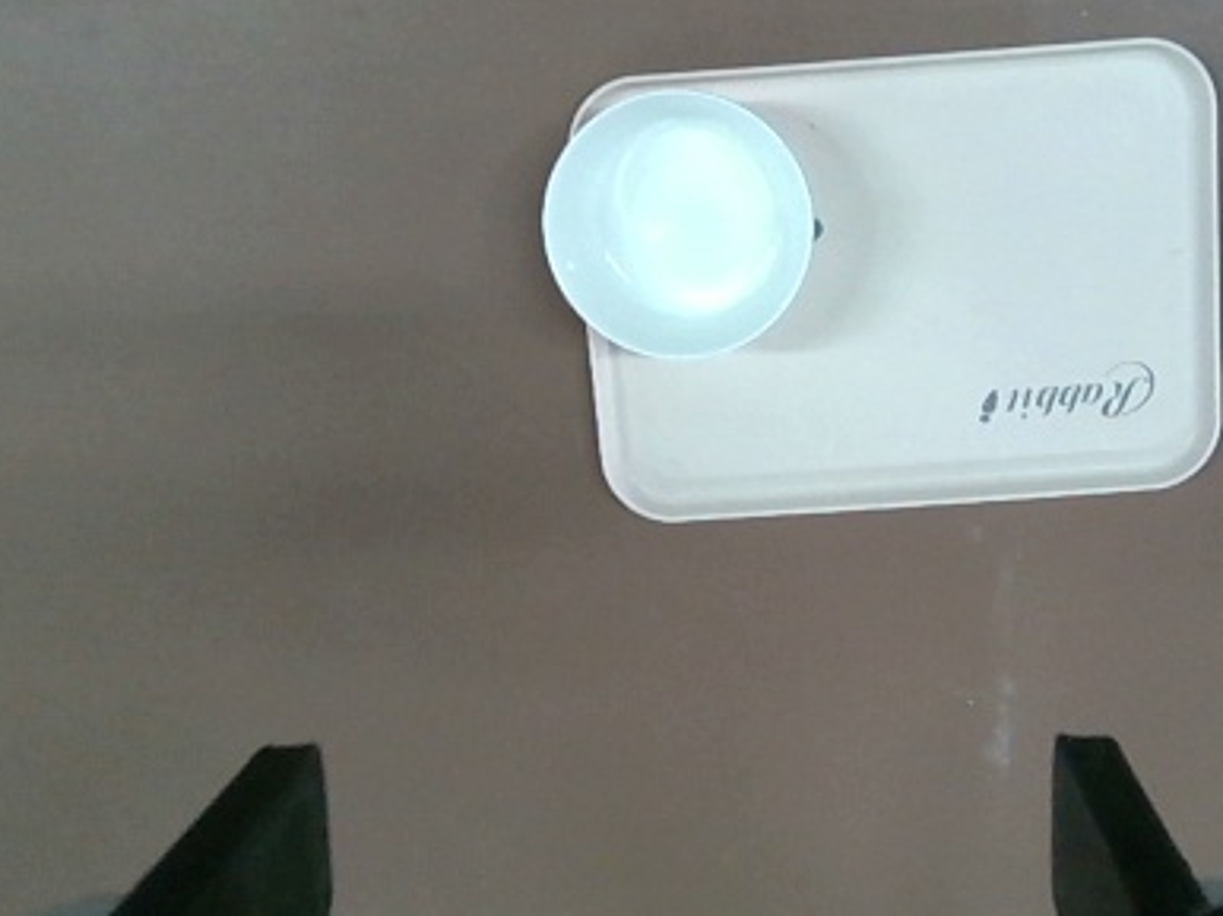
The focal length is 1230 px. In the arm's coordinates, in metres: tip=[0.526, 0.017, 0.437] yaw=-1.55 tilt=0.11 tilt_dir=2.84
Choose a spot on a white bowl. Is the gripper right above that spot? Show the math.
White bowl: at (676, 198)
Spot straight below the gripper: (782, 263)
Error right in the picture ≈ -0.049 m
Error up in the picture ≈ 0.029 m
Picture right, in the arm's axes = (cos(yaw), sin(yaw)) = (cos(-1.55), sin(-1.55)) = (0.021, -1.000)
Picture up, in the arm's axes = (-sin(yaw), cos(yaw)) = (1.000, 0.021)
Move = error right × picture right + error up × picture up = -0.049 × (0.021, -1.000) + 0.029 × (1.000, 0.021) = (0.028, 0.050) m
New position = tip + move = (0.526, 0.017) + (0.028, 0.050) = (0.554, 0.067) m
Length of the move = √(0.028² + 0.050²) = 0.057 m
Lined up (within 0.02 m)? 0.057 ≥ 0.02, so no
